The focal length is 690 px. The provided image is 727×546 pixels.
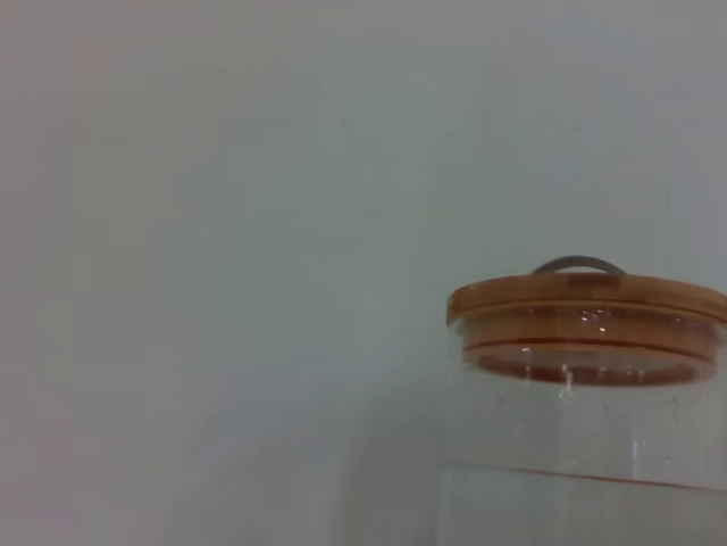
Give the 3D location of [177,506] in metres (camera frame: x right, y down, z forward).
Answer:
(-0.113, 0.147, 0.444)

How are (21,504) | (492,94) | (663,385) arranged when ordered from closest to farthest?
(663,385)
(21,504)
(492,94)

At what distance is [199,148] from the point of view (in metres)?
0.507

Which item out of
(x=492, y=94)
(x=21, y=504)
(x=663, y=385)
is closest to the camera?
(x=663, y=385)

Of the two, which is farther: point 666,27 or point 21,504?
point 666,27

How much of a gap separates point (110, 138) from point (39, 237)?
3.43 inches

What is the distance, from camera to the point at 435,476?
45.3 cm

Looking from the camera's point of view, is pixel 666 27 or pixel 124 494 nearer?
pixel 124 494

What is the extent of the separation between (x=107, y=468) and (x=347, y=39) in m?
0.351

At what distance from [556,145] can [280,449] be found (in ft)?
0.962

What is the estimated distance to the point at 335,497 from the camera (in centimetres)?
44.7

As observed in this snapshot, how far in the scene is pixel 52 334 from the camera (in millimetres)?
470

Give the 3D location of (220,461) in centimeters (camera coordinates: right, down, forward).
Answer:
(-8.8, 12.0, 45.2)

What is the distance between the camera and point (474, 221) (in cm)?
49.5

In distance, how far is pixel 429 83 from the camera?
0.522 meters

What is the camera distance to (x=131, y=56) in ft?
1.724

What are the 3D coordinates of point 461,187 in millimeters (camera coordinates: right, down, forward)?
(77, -65, 502)

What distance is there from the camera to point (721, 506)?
0.323 metres

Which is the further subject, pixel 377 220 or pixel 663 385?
pixel 377 220

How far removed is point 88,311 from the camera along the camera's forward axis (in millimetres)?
475

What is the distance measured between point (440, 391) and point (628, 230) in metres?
0.178

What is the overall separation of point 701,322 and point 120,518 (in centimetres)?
35.5

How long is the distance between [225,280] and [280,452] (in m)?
0.123
